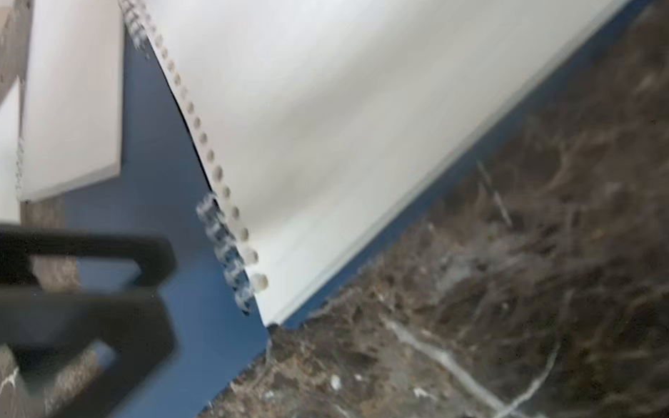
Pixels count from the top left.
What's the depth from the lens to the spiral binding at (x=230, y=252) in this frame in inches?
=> Around 7.5 inches.
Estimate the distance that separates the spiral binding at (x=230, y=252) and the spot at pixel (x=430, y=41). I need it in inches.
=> Approximately 4.1 inches.
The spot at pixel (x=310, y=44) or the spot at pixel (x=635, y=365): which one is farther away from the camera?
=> The spot at pixel (x=310, y=44) is the farther one.
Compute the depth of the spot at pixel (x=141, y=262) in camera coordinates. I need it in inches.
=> Depth: 7.2 inches.
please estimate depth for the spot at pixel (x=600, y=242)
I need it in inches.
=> It's about 4.6 inches away.
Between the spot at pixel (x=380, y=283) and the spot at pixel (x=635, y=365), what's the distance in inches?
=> Looks like 2.3 inches.
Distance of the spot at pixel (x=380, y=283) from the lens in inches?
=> It's 5.9 inches away.
